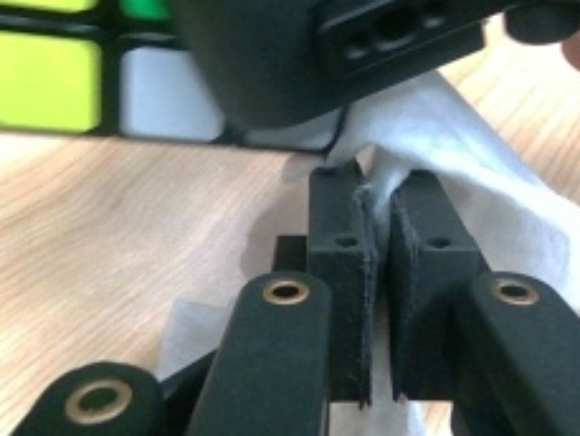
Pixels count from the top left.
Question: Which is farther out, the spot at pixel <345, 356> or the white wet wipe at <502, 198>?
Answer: The white wet wipe at <502, 198>.

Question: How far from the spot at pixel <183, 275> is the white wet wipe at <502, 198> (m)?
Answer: 0.102 metres.

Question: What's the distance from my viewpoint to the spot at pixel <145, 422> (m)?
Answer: 0.066 metres.

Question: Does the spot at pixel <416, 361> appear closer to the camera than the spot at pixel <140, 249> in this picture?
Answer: Yes.

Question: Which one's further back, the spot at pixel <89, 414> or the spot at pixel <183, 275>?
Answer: The spot at pixel <183, 275>.

